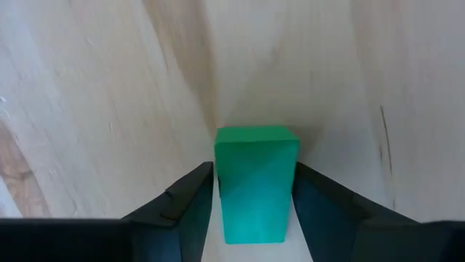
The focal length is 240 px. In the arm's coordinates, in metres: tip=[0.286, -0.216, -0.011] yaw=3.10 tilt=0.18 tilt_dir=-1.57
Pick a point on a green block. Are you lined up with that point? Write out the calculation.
Green block: at (256, 181)
Where the gripper would land: (255, 174)
Error right in the picture: about -0.001 m
Error up in the picture: about 0.002 m
Picture right, in the arm's axes = (cos(yaw), sin(yaw)) = (cos(3.10), sin(3.10)) = (-0.999, 0.042)
Picture up, in the arm's axes = (-sin(yaw), cos(yaw)) = (-0.042, -0.999)
Move = error right * picture right + error up * picture up = -0.001 * (-0.999, 0.042) + 0.002 * (-0.042, -0.999) = (0.001, -0.002) m
Goal = tip + move = (0.286, -0.216) + (0.001, -0.002) = (0.287, -0.218) m
Length of the move = sqrt(0.001^2 + (-0.002)^2) = 0.002 m
Lined up (within 0.02 m)? 0.002 < 0.02, so yes
